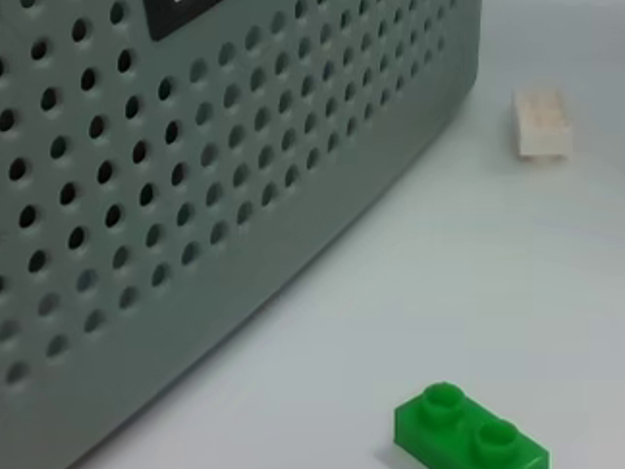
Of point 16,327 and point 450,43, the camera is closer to point 16,327.
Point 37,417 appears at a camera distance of 24.2 cm.
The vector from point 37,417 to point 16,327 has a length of 2.3 cm.
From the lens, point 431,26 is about 35.3 cm away.
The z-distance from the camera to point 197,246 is 27.0 cm.
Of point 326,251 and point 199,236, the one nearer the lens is point 199,236.
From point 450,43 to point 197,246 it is 13.8 cm.
